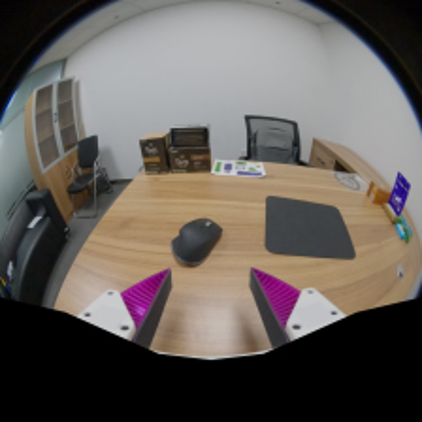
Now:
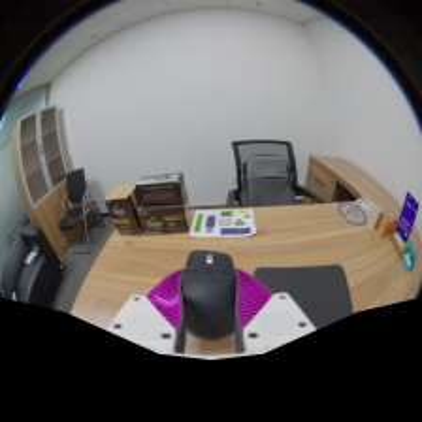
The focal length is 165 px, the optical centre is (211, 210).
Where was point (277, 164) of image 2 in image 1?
[284, 138]
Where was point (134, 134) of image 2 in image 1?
[151, 105]
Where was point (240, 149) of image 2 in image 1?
[251, 122]
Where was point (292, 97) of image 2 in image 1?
[302, 85]
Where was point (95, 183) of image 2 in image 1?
[106, 151]
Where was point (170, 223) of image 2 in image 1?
[196, 162]
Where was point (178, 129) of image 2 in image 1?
[193, 102]
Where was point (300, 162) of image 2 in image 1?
[304, 142]
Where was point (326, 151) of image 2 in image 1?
[330, 138]
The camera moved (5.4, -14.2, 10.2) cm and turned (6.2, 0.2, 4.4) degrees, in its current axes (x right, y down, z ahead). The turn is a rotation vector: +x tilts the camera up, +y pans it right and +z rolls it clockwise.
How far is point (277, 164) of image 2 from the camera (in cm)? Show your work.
Same point in image 1: (284, 138)
Lens distortion: too large to triangulate
Depth by eye: about 89.5 cm
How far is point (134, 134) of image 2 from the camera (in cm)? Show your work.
Same point in image 1: (151, 105)
Lens distortion: too large to triangulate
Depth by eye: about 144.8 cm
